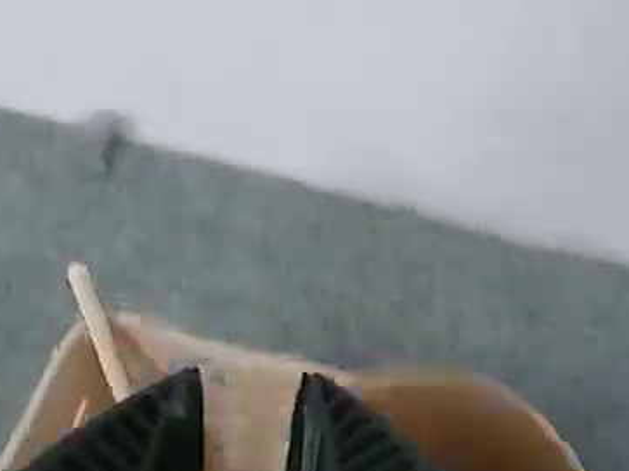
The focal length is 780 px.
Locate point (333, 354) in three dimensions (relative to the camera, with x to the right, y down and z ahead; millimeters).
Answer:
(9, 59, 388)

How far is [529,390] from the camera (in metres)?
0.39

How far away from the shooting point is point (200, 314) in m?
0.39

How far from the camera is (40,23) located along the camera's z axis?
0.43m

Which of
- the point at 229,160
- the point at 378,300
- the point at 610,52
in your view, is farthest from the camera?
the point at 229,160

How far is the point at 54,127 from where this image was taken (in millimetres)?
445

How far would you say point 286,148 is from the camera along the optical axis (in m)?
0.46

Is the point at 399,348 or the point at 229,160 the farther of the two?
the point at 229,160

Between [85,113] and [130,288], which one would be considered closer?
[130,288]

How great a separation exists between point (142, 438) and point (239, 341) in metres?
0.28

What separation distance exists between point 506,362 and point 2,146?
0.976 feet

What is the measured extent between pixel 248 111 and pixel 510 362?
0.20 meters

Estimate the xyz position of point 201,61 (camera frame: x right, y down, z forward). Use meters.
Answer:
(-0.062, -0.095, 0.425)

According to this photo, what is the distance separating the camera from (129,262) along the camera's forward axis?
404 millimetres

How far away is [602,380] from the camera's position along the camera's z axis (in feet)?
1.29

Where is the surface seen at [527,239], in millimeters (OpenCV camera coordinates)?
(119, 3, 448)

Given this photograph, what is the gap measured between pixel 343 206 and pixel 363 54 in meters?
0.09

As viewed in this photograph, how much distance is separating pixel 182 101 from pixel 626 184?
0.24m

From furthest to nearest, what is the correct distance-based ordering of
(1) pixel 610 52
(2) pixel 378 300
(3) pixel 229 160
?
(3) pixel 229 160 > (2) pixel 378 300 > (1) pixel 610 52

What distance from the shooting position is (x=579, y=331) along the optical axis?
0.41 metres

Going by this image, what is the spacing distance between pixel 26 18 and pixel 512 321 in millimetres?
310

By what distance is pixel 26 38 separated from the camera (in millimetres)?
442

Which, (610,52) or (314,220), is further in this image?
(314,220)
